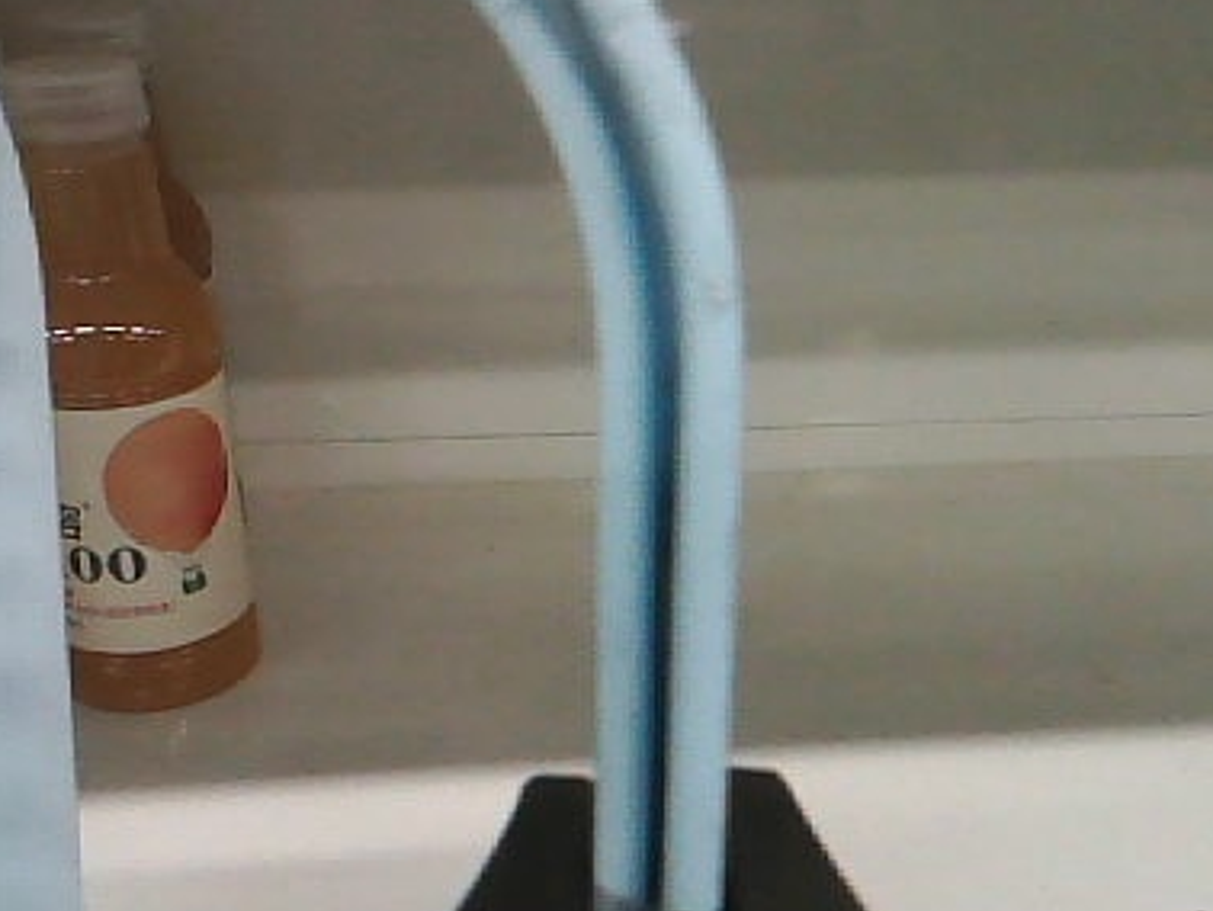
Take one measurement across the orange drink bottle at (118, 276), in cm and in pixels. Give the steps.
True span ≈ 21.5 cm
Edges: (88, 30), (173, 707)
Apparent span = √((173 - 88)² + (707 - 30)²) = 682 px
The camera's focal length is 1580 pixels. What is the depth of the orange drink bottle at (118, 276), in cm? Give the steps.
Distance = focal length · true span / apparent span = 1580 · 21.5 / 682 = 49.8 cm
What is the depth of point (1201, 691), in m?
0.505
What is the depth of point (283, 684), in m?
0.525
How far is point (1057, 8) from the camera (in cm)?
59.5
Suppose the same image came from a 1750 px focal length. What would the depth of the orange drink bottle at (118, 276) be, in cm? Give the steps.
Distance = focal length · true span / apparent span = 1750 · 21.5 / 682 = 55.2 cm
